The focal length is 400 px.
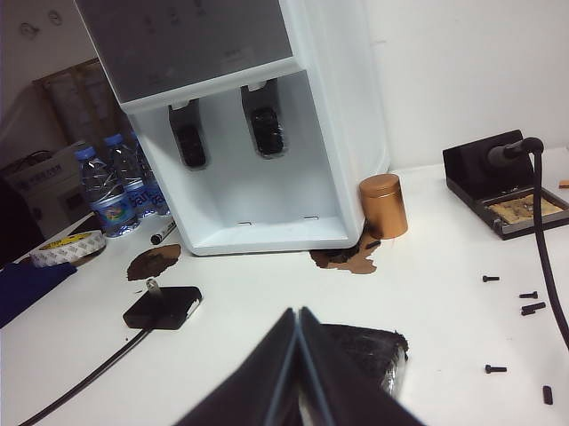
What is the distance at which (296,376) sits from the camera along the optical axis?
78mm

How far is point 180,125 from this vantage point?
468mm

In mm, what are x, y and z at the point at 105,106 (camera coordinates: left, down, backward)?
(942, -543, -2077)

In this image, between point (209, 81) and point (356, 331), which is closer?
point (356, 331)

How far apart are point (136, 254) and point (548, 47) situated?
0.648 meters

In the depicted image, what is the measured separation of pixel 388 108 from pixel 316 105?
0.838 ft

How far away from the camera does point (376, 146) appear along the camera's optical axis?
0.546 m

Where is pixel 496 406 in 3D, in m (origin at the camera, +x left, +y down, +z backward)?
(-0.130, 0.123, -0.255)

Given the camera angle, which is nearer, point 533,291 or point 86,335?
point 533,291

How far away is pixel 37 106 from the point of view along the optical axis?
2078mm

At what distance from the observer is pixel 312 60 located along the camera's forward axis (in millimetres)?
372

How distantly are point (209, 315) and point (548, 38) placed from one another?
527 millimetres

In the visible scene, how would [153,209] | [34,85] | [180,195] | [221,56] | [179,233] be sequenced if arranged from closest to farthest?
[221,56] → [180,195] → [179,233] → [153,209] → [34,85]

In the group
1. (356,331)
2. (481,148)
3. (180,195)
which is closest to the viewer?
(356,331)

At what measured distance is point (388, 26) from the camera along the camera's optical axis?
1.808 feet

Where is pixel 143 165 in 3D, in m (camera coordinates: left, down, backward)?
(0.276, -0.088, -0.767)

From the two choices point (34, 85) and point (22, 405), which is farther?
point (34, 85)

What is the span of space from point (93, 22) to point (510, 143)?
1.510 feet

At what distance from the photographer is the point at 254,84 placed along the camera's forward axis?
40.3 centimetres

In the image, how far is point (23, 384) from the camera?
0.420m

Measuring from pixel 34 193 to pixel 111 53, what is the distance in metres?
1.544

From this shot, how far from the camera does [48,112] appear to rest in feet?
6.954

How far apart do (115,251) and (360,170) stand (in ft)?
1.467
